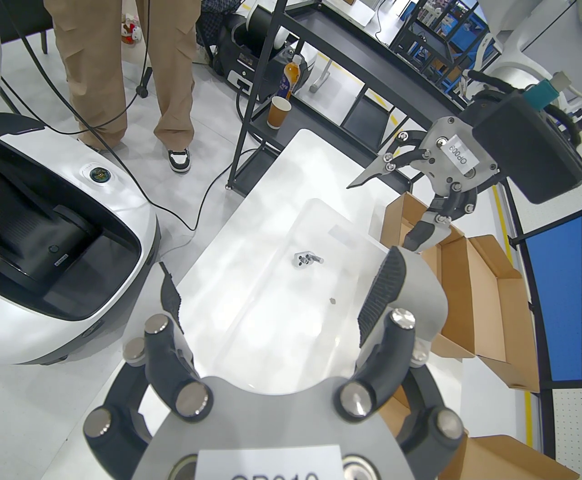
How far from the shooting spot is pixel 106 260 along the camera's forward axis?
0.606m

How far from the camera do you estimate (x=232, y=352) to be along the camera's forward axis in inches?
11.83

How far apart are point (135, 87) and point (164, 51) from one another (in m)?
0.613

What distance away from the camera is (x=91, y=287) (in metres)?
0.566

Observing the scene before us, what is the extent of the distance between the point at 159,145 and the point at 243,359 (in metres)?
1.103

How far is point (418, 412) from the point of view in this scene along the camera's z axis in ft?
0.217

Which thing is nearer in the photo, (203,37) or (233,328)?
(233,328)

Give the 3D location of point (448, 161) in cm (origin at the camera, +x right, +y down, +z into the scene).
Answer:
(16.2, -7.4, 20.3)

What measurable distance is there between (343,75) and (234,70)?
1144 mm

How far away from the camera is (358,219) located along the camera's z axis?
1.650 feet

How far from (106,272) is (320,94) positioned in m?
1.730

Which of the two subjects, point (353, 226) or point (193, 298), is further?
point (353, 226)

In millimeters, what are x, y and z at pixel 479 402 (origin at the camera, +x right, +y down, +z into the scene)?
(1045, 870, 1044)

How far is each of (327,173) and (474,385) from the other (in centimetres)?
143.0

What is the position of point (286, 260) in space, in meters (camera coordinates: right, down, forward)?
(0.005, 0.042, 0.387)

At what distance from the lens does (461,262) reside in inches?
19.46

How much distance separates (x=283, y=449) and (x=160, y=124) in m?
1.123

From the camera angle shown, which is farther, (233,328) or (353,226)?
(353,226)

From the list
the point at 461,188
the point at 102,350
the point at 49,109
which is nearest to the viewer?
the point at 461,188

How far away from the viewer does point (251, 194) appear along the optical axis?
41.3 centimetres

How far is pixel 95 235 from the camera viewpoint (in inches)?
24.38

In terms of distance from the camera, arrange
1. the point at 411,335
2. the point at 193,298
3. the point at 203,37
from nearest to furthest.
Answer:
the point at 411,335
the point at 193,298
the point at 203,37

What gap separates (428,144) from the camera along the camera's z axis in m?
0.207
